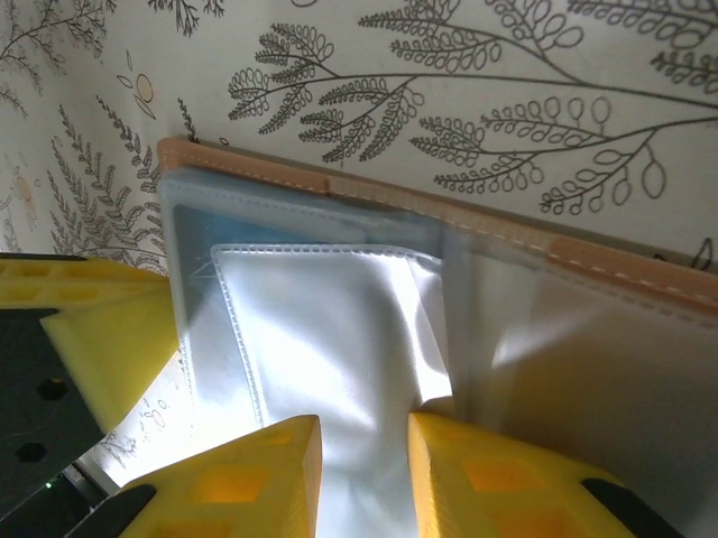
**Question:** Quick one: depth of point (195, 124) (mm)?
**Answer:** 111

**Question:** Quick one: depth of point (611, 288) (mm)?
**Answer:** 63

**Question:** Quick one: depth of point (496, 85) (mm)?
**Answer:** 66

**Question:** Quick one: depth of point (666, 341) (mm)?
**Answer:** 61

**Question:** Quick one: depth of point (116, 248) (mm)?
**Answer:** 163

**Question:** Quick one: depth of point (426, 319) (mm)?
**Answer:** 82

